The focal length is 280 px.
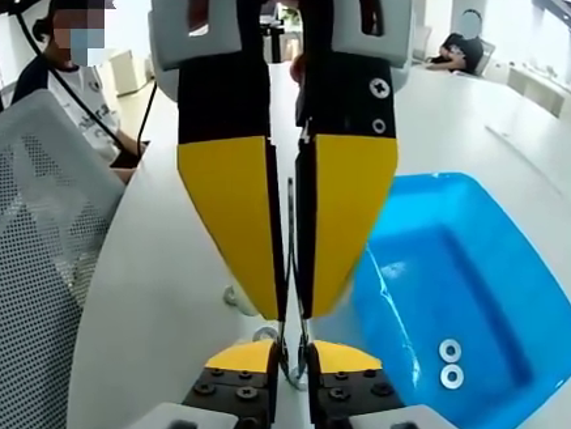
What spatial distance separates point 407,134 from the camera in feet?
1.149

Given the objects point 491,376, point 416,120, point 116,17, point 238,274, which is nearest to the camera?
point 238,274

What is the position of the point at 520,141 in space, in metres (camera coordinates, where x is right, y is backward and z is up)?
(0.435, -0.363, 0.138)

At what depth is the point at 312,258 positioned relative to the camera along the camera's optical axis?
0.218 ft

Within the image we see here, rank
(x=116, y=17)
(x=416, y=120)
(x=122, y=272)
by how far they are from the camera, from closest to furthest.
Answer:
1. (x=122, y=272)
2. (x=416, y=120)
3. (x=116, y=17)

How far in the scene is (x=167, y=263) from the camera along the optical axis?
0.197 metres

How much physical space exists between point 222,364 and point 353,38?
0.106 metres

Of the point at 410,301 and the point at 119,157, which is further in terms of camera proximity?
the point at 119,157

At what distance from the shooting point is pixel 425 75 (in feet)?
2.220

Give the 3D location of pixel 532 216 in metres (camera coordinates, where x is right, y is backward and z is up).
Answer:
(0.277, -0.219, -0.001)

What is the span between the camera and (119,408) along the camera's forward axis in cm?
11.1

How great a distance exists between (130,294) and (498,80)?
3.490 metres

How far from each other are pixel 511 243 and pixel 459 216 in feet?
0.187

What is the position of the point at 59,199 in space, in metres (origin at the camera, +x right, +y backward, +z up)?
(-0.217, -0.199, 0.015)

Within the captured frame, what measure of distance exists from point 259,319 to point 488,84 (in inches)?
42.50

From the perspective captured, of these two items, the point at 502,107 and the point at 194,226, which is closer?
the point at 194,226

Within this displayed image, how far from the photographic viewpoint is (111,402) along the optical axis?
11.4 centimetres

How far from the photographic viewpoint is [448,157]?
1.003 ft

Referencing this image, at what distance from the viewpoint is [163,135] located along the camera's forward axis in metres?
0.375

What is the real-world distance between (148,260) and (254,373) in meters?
0.157

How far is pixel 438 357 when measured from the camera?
0.130 m

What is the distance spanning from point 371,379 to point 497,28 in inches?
183.21
